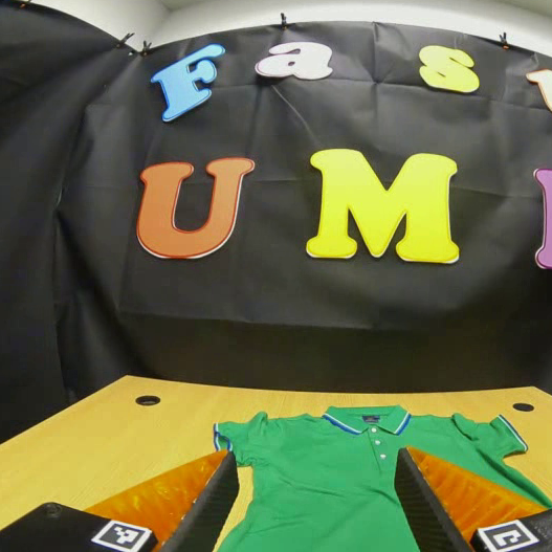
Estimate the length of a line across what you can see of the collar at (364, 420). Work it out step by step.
Actual span ≈ 15.3 cm
Endpoints: (327, 420), (410, 420)
Span in the image = 410 - 327 = 83 px
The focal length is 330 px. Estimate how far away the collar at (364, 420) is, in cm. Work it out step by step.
Depth = focal length · actual span / span in the image = 330 · 15.3 / 83 = 60.8 cm
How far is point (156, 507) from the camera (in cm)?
8.5
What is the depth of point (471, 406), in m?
0.65
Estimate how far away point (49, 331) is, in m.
0.66
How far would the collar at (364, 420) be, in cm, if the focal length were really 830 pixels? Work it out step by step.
Depth = focal length · actual span / span in the image = 830 · 15.3 / 83 = 153.0 cm
